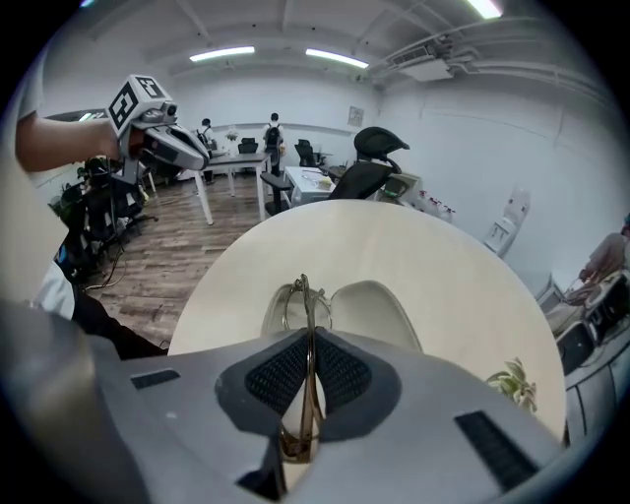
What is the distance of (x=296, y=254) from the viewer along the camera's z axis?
0.971 ft

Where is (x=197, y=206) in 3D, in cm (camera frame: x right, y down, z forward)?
(-189.2, -80.5, 197.8)

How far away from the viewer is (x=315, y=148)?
332.3 centimetres

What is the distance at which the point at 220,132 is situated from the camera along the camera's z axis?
109.81 inches

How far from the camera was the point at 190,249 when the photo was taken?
1.30m

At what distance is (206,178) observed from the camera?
280.5 centimetres

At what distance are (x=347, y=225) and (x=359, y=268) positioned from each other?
0.541 ft

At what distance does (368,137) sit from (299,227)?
20.27 inches

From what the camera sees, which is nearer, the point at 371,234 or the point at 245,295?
the point at 245,295

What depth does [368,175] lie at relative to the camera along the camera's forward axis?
22.19 inches

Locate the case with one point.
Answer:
[373, 304]

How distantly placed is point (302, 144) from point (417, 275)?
363.2 cm

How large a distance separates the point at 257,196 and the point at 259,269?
8.386 ft

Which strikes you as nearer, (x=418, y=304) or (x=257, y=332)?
(x=257, y=332)

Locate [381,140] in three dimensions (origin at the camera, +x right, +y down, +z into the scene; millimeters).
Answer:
(286, -494, 509)

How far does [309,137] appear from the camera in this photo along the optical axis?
3393 millimetres

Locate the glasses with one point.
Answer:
[300, 296]

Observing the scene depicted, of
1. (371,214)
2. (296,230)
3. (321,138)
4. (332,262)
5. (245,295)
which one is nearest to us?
(245,295)

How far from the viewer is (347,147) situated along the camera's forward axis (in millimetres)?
3720
